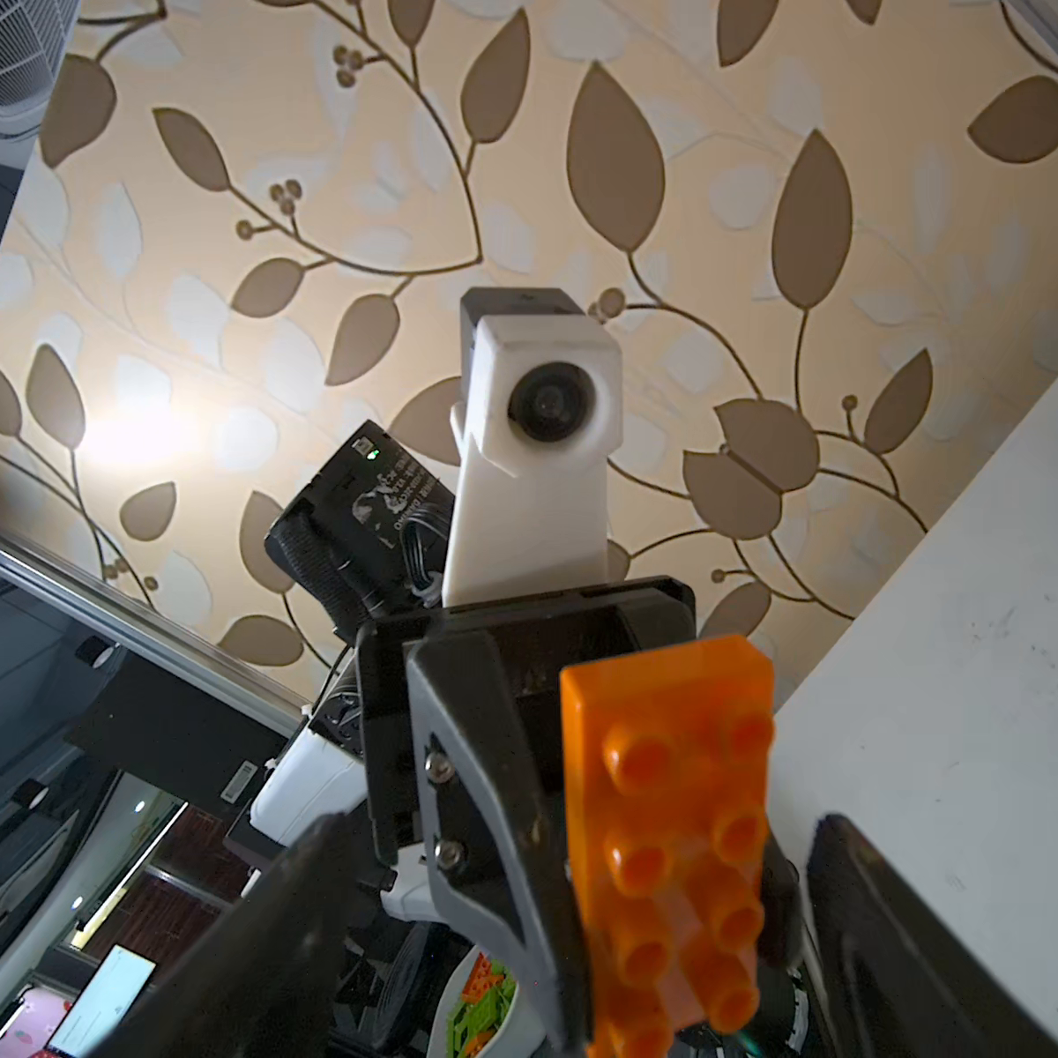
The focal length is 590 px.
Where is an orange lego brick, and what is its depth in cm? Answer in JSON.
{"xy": [665, 714], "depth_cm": 9.1}
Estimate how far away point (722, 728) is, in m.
0.093
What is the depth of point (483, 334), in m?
0.151
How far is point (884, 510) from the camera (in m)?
0.707
